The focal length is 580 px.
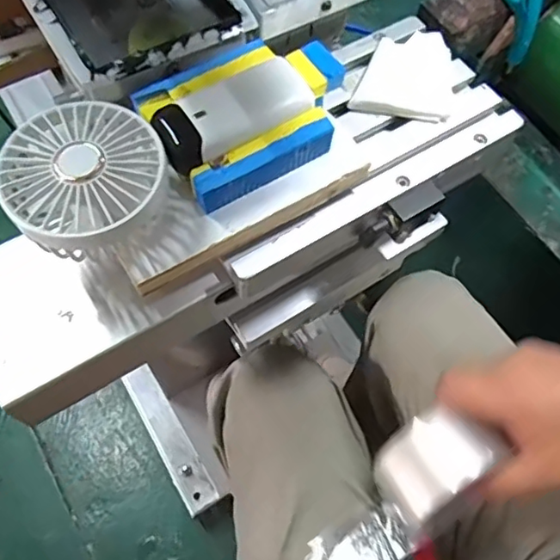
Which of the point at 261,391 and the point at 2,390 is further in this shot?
the point at 261,391

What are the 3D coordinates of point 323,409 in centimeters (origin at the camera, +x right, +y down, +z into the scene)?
(4.0, 12.1, 54.1)

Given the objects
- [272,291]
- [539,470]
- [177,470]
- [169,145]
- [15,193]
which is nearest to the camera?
[15,193]

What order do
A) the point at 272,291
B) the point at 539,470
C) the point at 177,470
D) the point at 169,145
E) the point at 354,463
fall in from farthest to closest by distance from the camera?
the point at 177,470 → the point at 354,463 → the point at 272,291 → the point at 539,470 → the point at 169,145

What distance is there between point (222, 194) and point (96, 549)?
911mm

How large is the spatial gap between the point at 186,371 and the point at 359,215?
2.267 ft

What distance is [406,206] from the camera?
0.380 m

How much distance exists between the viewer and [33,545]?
102.4 centimetres

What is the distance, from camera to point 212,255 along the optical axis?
0.345 m

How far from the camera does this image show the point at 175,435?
102.4cm

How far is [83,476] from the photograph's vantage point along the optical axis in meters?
1.074

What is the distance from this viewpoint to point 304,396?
1.761 ft

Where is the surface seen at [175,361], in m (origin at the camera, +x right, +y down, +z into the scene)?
(-0.180, 0.141, 1.000)

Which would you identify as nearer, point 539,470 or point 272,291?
point 539,470

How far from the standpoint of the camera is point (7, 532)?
103.1 centimetres

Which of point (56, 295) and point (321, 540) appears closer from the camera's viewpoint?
point (56, 295)

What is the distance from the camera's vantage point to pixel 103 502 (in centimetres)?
105.4

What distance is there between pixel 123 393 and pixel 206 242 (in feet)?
2.808

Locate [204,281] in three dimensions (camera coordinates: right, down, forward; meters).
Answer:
(-0.049, 0.001, 0.373)

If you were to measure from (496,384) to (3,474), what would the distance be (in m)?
0.990

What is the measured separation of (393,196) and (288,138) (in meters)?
0.083

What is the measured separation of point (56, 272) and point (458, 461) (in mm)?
306

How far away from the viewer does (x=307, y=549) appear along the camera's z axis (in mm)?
473
